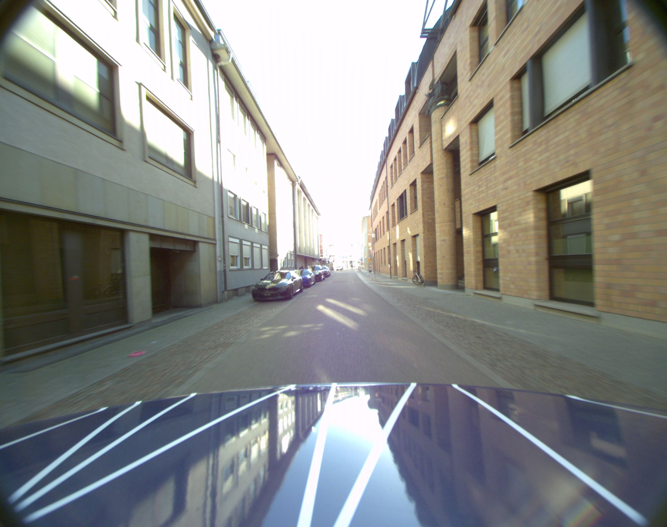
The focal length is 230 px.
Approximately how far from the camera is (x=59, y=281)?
5153 millimetres

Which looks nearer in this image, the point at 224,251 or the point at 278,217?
the point at 224,251

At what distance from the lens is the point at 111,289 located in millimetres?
6292

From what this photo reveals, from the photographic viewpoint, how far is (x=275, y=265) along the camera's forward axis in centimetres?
2037

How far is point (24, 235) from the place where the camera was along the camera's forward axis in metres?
4.64

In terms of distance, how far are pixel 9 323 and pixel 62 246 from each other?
1.61m

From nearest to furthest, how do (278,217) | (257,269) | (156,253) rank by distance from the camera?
(156,253) < (257,269) < (278,217)

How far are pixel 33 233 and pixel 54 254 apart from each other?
0.54 metres

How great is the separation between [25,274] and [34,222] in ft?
3.63

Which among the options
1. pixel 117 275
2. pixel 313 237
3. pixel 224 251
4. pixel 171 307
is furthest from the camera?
pixel 313 237

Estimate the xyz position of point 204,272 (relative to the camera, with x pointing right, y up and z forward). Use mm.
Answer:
(-5442, -267, 9783)

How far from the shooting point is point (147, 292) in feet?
22.5

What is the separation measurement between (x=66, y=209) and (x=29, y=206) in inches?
23.0

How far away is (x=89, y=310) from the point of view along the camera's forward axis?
5719 millimetres

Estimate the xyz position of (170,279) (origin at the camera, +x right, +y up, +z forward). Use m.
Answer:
(-6.52, -0.53, 9.31)

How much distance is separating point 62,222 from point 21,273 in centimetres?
117

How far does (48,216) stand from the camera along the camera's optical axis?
4.65 metres

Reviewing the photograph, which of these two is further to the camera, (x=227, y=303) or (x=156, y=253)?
(x=227, y=303)

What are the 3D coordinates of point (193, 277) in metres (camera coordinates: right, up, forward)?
(-5.62, -0.46, 9.28)

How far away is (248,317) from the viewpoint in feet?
27.0

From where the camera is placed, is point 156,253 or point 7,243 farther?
point 156,253

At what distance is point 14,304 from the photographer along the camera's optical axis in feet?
14.6

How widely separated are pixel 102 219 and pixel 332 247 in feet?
229
